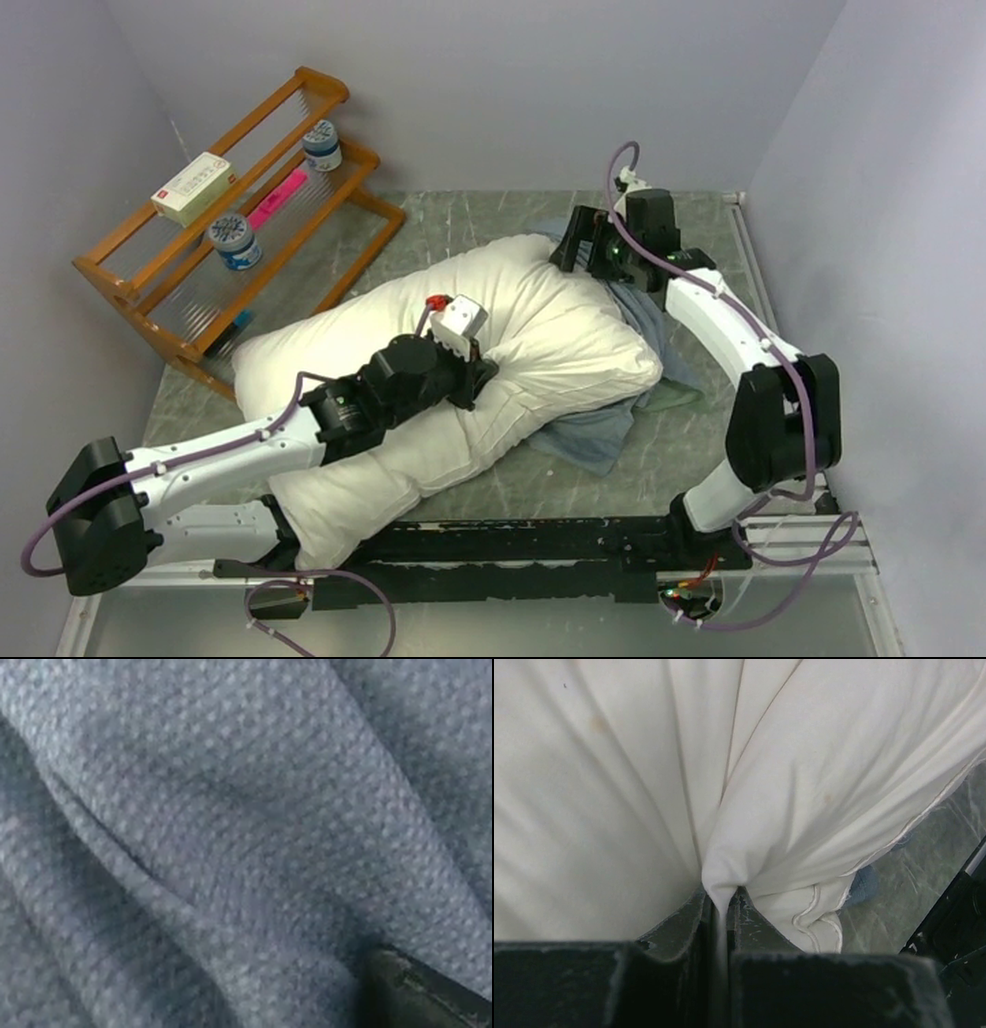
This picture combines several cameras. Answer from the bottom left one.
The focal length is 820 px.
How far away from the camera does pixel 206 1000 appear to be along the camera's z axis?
128 mm

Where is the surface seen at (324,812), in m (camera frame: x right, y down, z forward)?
(0.012, -0.005, 0.131)

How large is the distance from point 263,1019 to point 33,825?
1.85 inches

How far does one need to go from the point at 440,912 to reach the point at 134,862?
0.049m

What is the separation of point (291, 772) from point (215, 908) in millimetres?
24

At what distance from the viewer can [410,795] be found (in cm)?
13.4

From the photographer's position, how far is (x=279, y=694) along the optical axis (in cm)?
12.6

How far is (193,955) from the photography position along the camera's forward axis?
12.5 centimetres

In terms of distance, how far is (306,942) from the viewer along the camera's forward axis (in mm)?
134

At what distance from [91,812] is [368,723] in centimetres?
4.8

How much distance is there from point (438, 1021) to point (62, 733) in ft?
0.221

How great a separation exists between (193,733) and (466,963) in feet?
0.187

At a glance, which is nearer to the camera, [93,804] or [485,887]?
[93,804]

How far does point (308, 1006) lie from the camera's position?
4.95 inches

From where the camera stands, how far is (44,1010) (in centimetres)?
12.7

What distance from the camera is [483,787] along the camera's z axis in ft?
0.454

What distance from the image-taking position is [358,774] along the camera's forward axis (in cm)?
13.0

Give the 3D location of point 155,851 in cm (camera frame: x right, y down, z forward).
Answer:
(-1.4, 0.1, 12.4)

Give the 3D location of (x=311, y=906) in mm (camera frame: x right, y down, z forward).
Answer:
(10, 10, 135)
